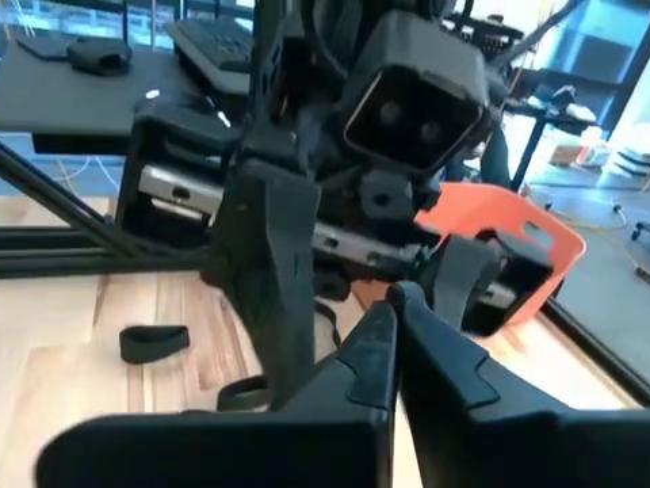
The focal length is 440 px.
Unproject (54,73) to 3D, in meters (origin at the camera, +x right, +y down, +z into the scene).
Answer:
(-0.514, -0.325, 0.878)

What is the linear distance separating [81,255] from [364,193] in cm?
41.9

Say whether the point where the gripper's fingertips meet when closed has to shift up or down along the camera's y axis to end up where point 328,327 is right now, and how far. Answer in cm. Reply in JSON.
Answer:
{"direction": "down", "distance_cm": 7.3}

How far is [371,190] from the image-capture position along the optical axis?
0.182m

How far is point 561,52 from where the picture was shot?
3881 millimetres

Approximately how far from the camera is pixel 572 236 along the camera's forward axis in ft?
1.740

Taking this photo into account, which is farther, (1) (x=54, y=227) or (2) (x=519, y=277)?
(1) (x=54, y=227)

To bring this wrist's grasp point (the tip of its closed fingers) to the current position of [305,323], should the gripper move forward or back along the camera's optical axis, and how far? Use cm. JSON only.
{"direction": "forward", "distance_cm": 2.2}

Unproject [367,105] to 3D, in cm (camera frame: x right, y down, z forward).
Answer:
(1.6, -5.1, 16.2)

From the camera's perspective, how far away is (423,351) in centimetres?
7.7

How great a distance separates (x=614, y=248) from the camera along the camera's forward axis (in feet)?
9.587

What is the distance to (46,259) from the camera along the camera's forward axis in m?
0.481

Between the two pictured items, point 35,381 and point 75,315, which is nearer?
point 35,381

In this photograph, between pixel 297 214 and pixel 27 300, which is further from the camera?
pixel 27 300

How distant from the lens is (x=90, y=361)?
399 mm

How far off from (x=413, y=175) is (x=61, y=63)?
101.7 cm

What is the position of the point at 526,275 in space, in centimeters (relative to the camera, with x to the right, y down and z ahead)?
(9.2, 1.5, 19.5)

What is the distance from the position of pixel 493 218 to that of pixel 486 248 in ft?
1.649

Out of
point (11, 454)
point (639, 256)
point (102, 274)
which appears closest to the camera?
point (11, 454)

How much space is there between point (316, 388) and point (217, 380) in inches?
14.38

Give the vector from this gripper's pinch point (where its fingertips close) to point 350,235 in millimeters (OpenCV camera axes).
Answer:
(-8, -22, 78)

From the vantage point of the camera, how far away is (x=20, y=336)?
0.410m

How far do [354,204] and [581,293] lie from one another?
256.6cm

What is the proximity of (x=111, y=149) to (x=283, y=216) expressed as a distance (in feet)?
2.214

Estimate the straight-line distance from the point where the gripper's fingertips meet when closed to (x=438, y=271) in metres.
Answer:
0.061

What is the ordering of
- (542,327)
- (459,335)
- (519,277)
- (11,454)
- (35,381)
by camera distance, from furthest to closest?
(542,327), (35,381), (11,454), (519,277), (459,335)

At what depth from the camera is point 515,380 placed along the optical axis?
0.210 ft
